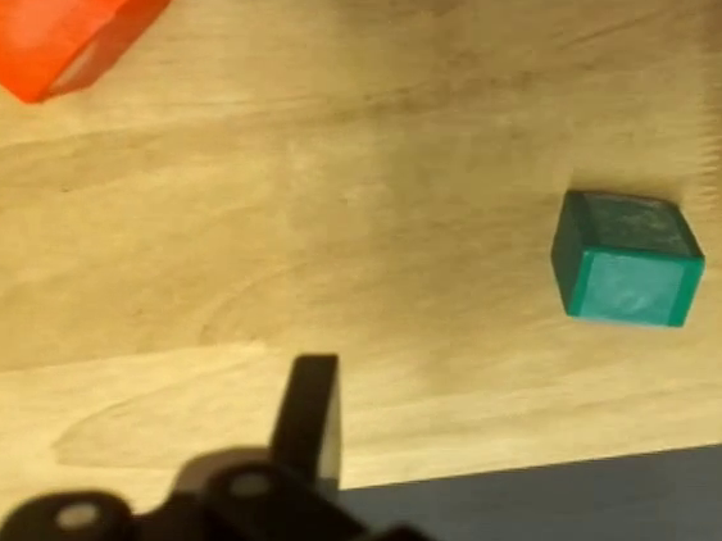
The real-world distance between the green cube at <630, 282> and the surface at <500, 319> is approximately 0.057 m.
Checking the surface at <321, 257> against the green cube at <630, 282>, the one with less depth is the green cube at <630, 282>.
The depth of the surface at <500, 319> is 0.298 m.
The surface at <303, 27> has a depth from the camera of 0.251 m.
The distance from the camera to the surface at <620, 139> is 0.264 m.
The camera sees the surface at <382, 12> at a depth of 0.248 m.
